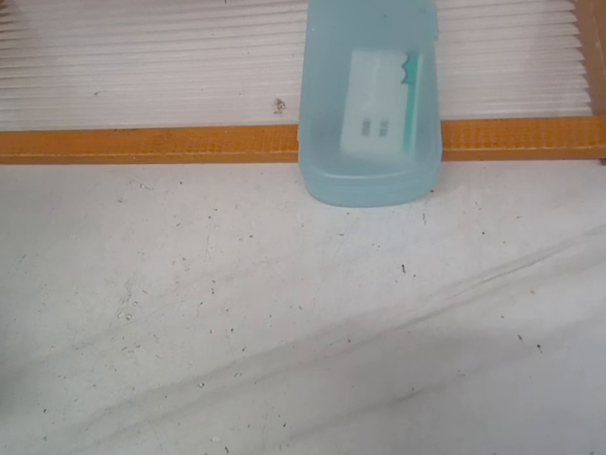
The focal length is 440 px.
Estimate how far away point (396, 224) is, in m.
0.230
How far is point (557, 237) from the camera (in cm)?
21.4
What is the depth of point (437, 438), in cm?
19.0
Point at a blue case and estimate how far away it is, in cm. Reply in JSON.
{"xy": [371, 147], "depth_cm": 23.1}
